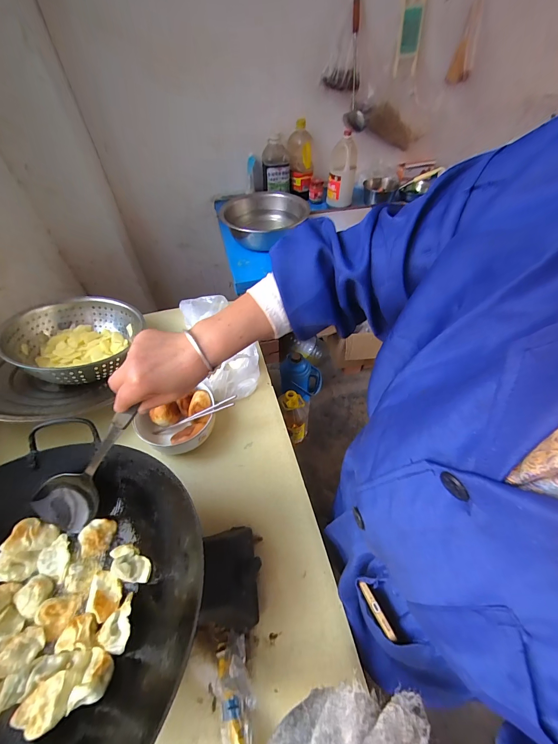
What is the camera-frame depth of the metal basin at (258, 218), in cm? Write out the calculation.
Opposite edges: (219, 213), (310, 213)
Real span across the line of sight ≈ 36.4 cm
Span in the image = 310 − 219 = 91 px
Focal length ≈ 320 px
Depth = focal length × real span ÷ span in the image = 320 × 36.4 ÷ 91 = 128.0 cm
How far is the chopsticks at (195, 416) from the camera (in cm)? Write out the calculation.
Opposite edges: (152, 433), (236, 400)
Real span across the line of sight ≈ 20.2 cm
Span in the image = √((236 − 152)² + (433 − 400)²) = 90 px
Depth = focal length × real span ÷ span in the image = 320 × 20.2 ÷ 90 = 71.8 cm
